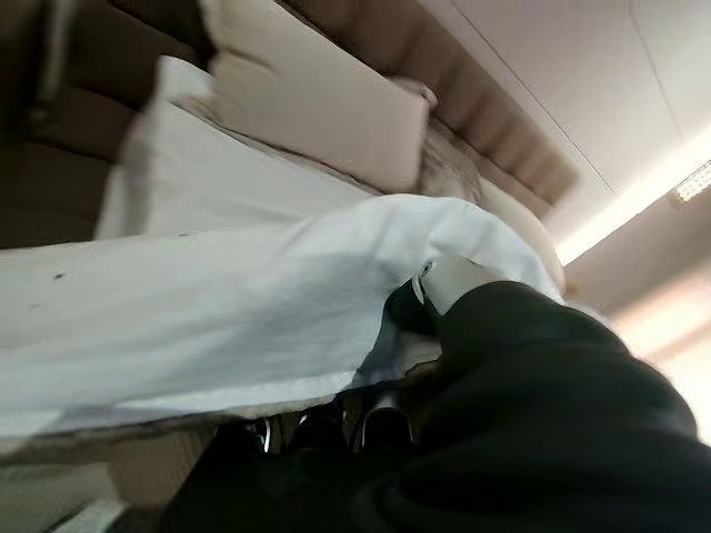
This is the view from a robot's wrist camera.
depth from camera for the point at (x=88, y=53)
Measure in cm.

Roughly 75.2 centimeters.

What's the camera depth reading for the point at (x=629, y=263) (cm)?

Roughly 242.3 centimeters.

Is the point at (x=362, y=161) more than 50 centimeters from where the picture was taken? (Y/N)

Y.

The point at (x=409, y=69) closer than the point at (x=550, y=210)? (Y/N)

Y.

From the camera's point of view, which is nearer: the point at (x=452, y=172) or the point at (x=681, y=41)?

The point at (x=452, y=172).

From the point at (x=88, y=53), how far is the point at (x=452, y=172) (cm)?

Roughly 96.8 centimeters.

